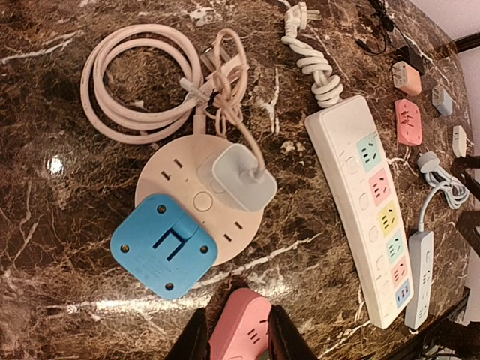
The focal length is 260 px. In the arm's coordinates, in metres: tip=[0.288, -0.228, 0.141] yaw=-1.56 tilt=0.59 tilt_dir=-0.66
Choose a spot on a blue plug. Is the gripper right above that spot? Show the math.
Blue plug: pixel (163, 246)
Spot straight below the gripper: (193, 264)
Error right in the picture ≈ -0.020 m
Error up in the picture ≈ 0.014 m
Picture right, in the arm's axes = (cos(yaw), sin(yaw)) = (cos(-1.56), sin(-1.56)) = (0.011, -1.000)
Picture up, in the arm's axes = (-sin(yaw), cos(yaw)) = (1.000, 0.011)
Move = error right * picture right + error up * picture up = -0.020 * (0.011, -1.000) + 0.014 * (1.000, 0.011) = (0.014, 0.020) m
Goal = tip + move = (0.288, -0.228) + (0.014, 0.020) = (0.302, -0.208) m
Distance to move = sqrt(0.014^2 + 0.020^2) = 0.024 m
Lined up (within 0.02 m)? 0.024 >= 0.02, so no
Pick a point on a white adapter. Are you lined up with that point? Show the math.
White adapter: pixel (240, 180)
Spot straight below the gripper: (193, 264)
Error right in the picture ≈ 0.024 m
Error up in the picture ≈ 0.056 m
Picture right, in the arm's axes = (cos(yaw), sin(yaw)) = (cos(-1.56), sin(-1.56)) = (0.011, -1.000)
Picture up, in the arm's axes = (-sin(yaw), cos(yaw)) = (1.000, 0.011)
Move = error right * picture right + error up * picture up = 0.024 * (0.011, -1.000) + 0.056 * (1.000, 0.011) = (0.056, -0.023) m
Goal = tip + move = (0.288, -0.228) + (0.056, -0.023) = (0.344, -0.251) m
Distance to move = sqrt(0.056^2 + (-0.023)^2) = 0.061 m
Lined up (within 0.02 m)? 0.061 >= 0.02, so no
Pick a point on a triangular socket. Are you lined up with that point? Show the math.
Triangular socket: pixel (241, 330)
Spot straight below the gripper: (193, 264)
Error right in the picture ≈ 0.039 m
Error up in the picture ≈ -0.068 m
Picture right, in the arm's axes = (cos(yaw), sin(yaw)) = (cos(-1.56), sin(-1.56)) = (0.011, -1.000)
Picture up, in the arm's axes = (-sin(yaw), cos(yaw)) = (1.000, 0.011)
Move = error right * picture right + error up * picture up = 0.039 * (0.011, -1.000) + (-0.068) * (1.000, 0.011) = (-0.068, -0.040) m
Goal = tip + move = (0.288, -0.228) + (-0.068, -0.040) = (0.220, -0.268) m
Distance to move = sqrt((-0.068)^2 + (-0.040)^2) = 0.079 m
Lined up (within 0.02 m)? 0.079 >= 0.02, so no
